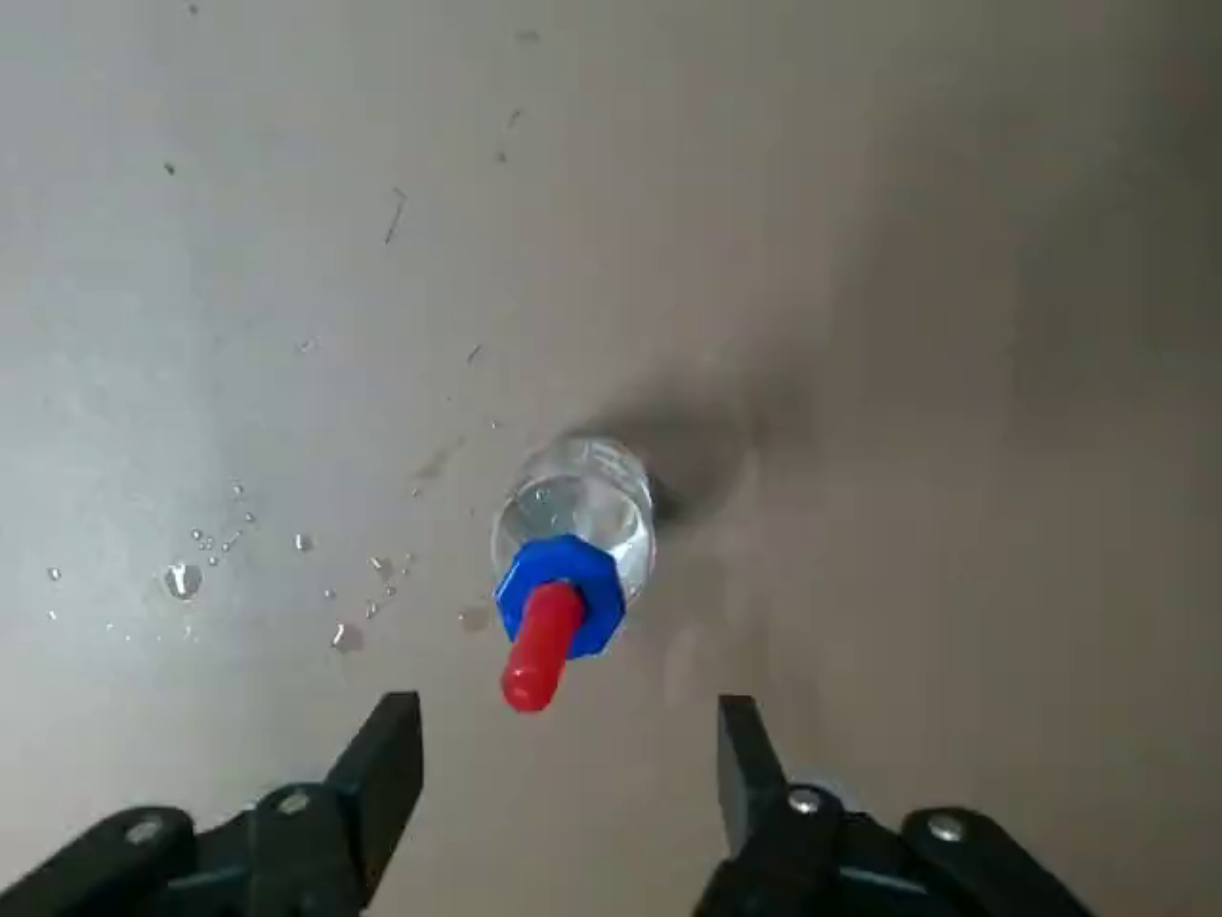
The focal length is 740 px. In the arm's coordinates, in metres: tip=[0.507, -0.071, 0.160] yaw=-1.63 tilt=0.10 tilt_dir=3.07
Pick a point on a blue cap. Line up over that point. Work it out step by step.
Blue cap: pixel (566, 558)
Spot straight below the gripper: (581, 642)
Error right in the picture ≈ -0.005 m
Error up in the picture ≈ 0.018 m
Picture right, in the arm's axes = (cos(yaw), sin(yaw)) = (cos(-1.63), sin(-1.63)) = (-0.059, -0.998)
Picture up, in the arm's axes = (-sin(yaw), cos(yaw)) = (0.998, -0.059)
Move = error right * picture right + error up * picture up = -0.005 * (-0.059, -0.998) + 0.018 * (0.998, -0.059) = (0.018, 0.004) m
Target = tip + move = (0.507, -0.071) + (0.018, 0.004) = (0.525, -0.067) m
Length of the move = sqrt(0.018^2 + 0.004^2) = 0.018 m
Lined up before the move (within 0.02 m)? 0.018 < 0.02, so yes
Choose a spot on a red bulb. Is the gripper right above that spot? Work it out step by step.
Red bulb: pixel (554, 612)
Spot straight below the gripper: (581, 642)
Error right in the picture ≈ -0.008 m
Error up in the picture ≈ 0.009 m
Picture right, in the arm's axes = (cos(yaw), sin(yaw)) = (cos(-1.63), sin(-1.63)) = (-0.059, -0.998)
Picture up, in the arm's axes = (-sin(yaw), cos(yaw)) = (0.998, -0.059)
Move = error right * picture right + error up * picture up = -0.008 * (-0.059, -0.998) + 0.009 * (0.998, -0.059) = (0.009, 0.007) m
Target = tip + move = (0.507, -0.071) + (0.009, 0.007) = (0.516, -0.064) m
Length of the move = sqrt(0.009^2 + 0.007^2) = 0.011 m
Lined up (within 0.02 m)? 0.011 < 0.02, so yes
